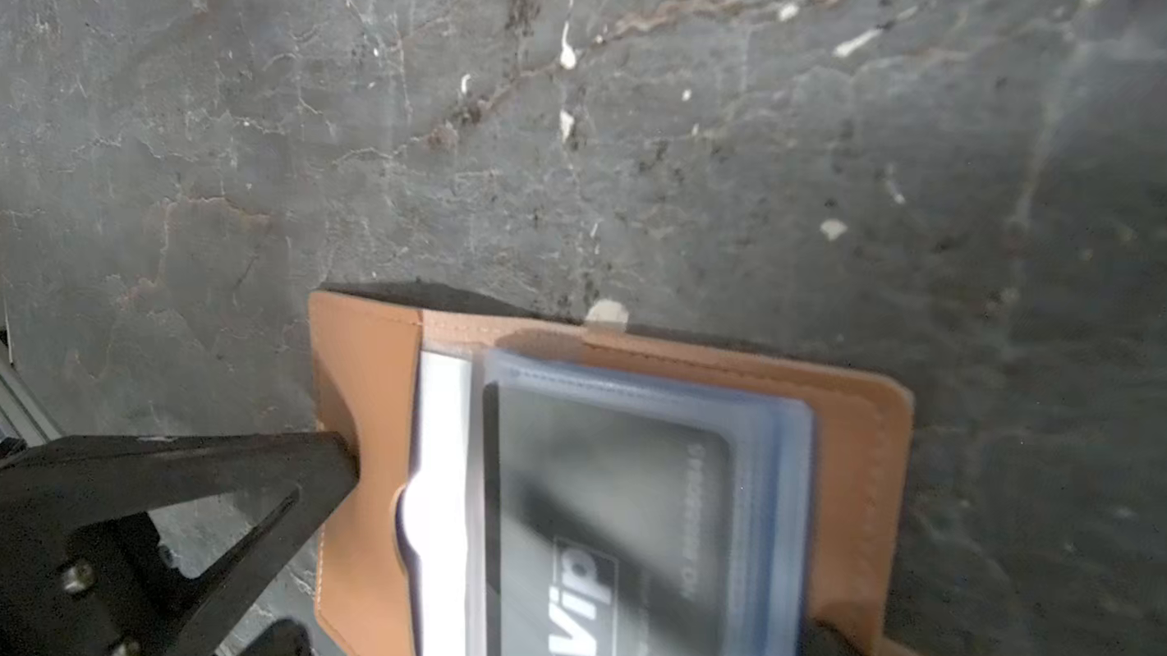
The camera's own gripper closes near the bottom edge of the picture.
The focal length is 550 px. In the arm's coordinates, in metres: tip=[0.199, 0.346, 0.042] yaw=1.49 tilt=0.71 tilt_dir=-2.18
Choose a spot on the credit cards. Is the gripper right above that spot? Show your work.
Credit cards: pixel (610, 522)
Spot straight below the gripper: (598, 598)
Gap right in the picture ~ 0.003 m
Gap up in the picture ~ 0.016 m
Picture right, in the arm's axes = (cos(yaw), sin(yaw)) = (cos(1.49), sin(1.49)) = (0.081, 0.997)
Picture up, in the arm's axes = (-sin(yaw), cos(yaw)) = (-0.997, 0.081)
Move = gap right * picture right + gap up * picture up = 0.003 * (0.081, 0.997) + 0.016 * (-0.997, 0.081) = (-0.016, 0.004) m
Goal = tip + move = (0.199, 0.346) + (-0.016, 0.004) = (0.183, 0.350) m
Distance to move = sqrt((-0.016)**2 + 0.004**2) = 0.016 m
Lined up (within 0.02 m)? 0.016 < 0.02, so yes
